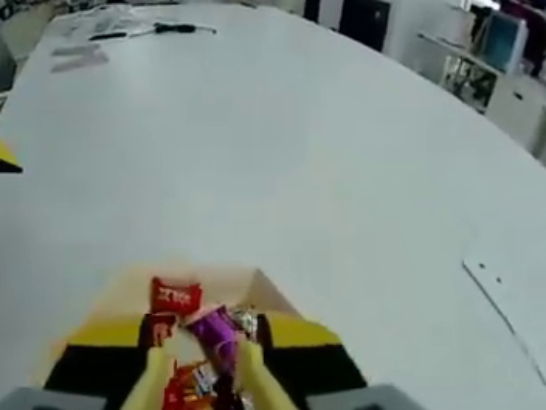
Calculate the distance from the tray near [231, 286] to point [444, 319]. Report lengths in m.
0.229 m.
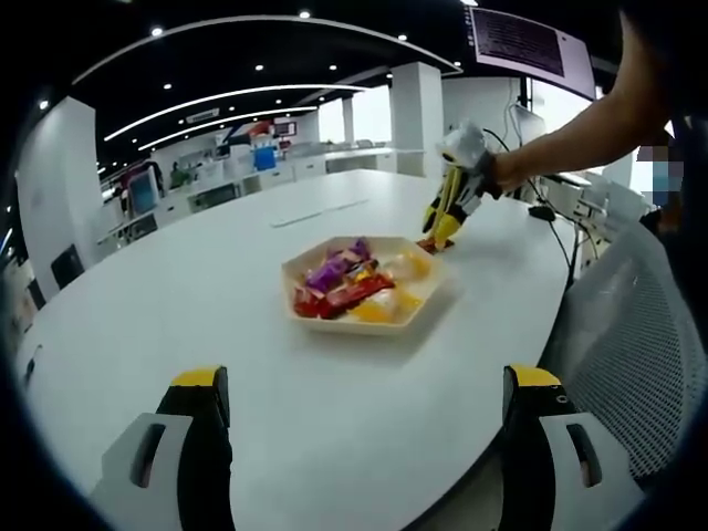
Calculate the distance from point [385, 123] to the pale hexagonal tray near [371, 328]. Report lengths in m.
5.807 m.
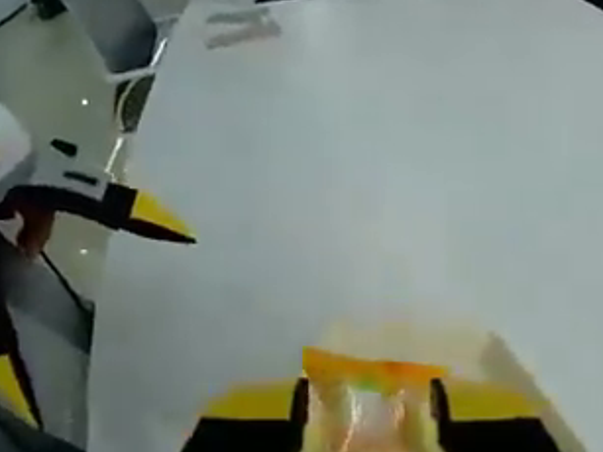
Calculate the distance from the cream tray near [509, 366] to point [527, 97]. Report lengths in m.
0.442 m.
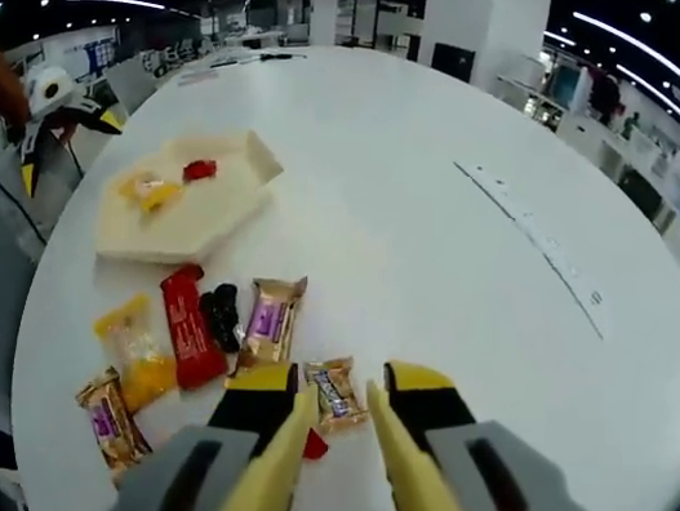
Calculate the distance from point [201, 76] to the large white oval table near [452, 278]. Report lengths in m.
0.998 m.
